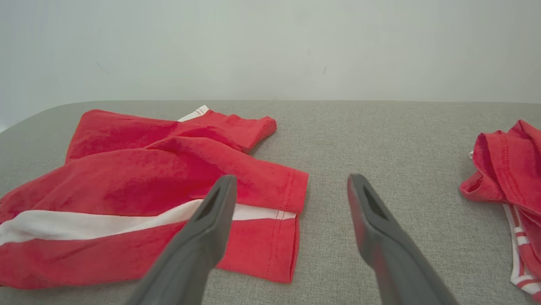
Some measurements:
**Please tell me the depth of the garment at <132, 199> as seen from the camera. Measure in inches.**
approx. 9.4 in

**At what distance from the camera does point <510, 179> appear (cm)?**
approx. 20.2 cm

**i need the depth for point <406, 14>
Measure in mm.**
approx. 467 mm

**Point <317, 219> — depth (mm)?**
approx. 238 mm

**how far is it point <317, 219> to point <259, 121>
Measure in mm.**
approx. 163 mm

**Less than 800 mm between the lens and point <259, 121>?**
yes

